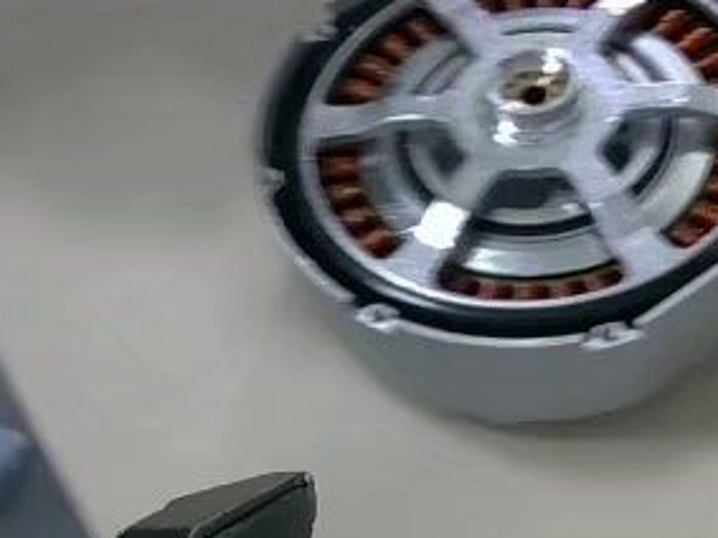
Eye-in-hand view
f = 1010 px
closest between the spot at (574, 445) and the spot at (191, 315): The spot at (574, 445)
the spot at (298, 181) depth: 17.2 cm
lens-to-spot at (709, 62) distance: 16.6 cm
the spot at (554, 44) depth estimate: 17.1 cm
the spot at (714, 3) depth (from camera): 16.8 cm
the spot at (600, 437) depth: 16.0 cm
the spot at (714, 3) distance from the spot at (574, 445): 7.8 cm
